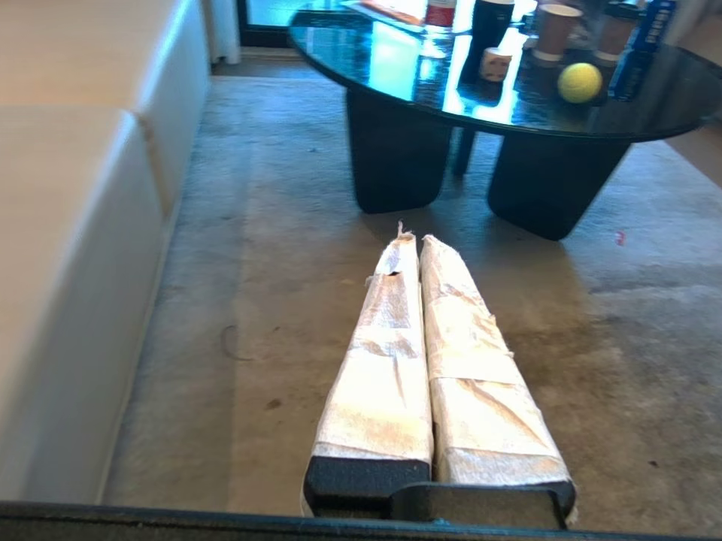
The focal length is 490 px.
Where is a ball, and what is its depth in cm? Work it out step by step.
Pixel: (580, 81)
Edge pixels: (576, 63), (583, 103)
Size in the image = √((583 - 576)² + (103 - 63)²) = 41 px
True size ≈ 6.9 cm
Distance = focal length · true size / size in the image = 490 · 6.9 / 41 = 82.5 cm
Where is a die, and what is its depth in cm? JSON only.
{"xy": [495, 64], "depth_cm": 89.5}
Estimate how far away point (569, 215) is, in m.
1.23
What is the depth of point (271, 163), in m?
1.47
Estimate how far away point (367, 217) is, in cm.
131.6
